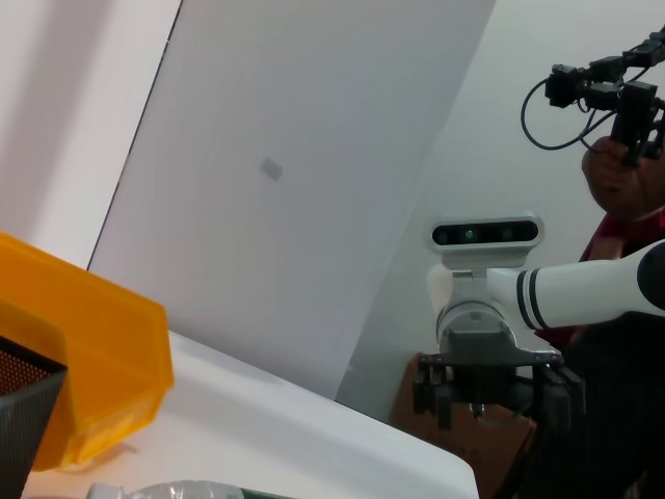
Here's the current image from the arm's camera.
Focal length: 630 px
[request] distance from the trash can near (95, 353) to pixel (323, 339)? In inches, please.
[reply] 15.6 in.
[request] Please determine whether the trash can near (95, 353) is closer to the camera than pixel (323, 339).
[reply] Yes.
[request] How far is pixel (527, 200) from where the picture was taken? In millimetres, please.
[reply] 2725 mm.
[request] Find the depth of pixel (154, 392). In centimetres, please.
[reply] 53.7 cm.
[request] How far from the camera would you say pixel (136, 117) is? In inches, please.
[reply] 34.9 in.
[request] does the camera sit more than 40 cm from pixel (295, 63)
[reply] Yes.
